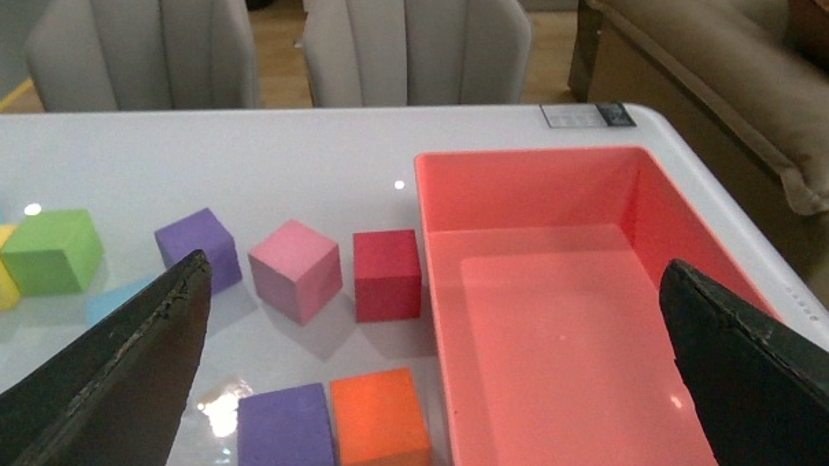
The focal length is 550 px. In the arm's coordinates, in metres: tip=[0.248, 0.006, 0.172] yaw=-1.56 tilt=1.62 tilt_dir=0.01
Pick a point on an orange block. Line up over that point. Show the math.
Orange block: at (382, 433)
Where the gripper would land: below the picture
Gap right in the picture ≈ -0.020 m
Gap up in the picture ≈ 0.160 m
Picture right, in the arm's axes = (cos(yaw), sin(yaw)) = (cos(-1.56), sin(-1.56)) = (0.011, -1.000)
Picture up, in the arm's axes = (-sin(yaw), cos(yaw)) = (1.000, 0.011)
Move = gap right * picture right + gap up * picture up = -0.020 * (0.011, -1.000) + 0.160 * (1.000, 0.011) = (0.160, 0.022) m
New position = tip + move = (0.248, 0.006) + (0.160, 0.022) = (0.408, 0.028) m
Length of the move = sqrt(0.160^2 + 0.022^2) = 0.162 m
Already lined up (within 0.02 m)? 0.162 >= 0.02, so no
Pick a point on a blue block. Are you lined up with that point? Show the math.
Blue block: at (285, 435)
Where the gripper would land: below the picture
Gap right in the picture ≈ -0.084 m
Gap up in the picture ≈ 0.155 m
Picture right, in the arm's axes = (cos(yaw), sin(yaw)) = (cos(-1.56), sin(-1.56)) = (0.011, -1.000)
Picture up, in the arm's axes = (-sin(yaw), cos(yaw)) = (1.000, 0.011)
Move = gap right * picture right + gap up * picture up = -0.084 * (0.011, -1.000) + 0.155 * (1.000, 0.011) = (0.154, 0.086) m
New position = tip + move = (0.248, 0.006) + (0.154, 0.086) = (0.402, 0.092) m
Length of the move = sqrt(0.154^2 + 0.086^2) = 0.176 m
Lined up (within 0.02 m)? 0.176 >= 0.02, so no
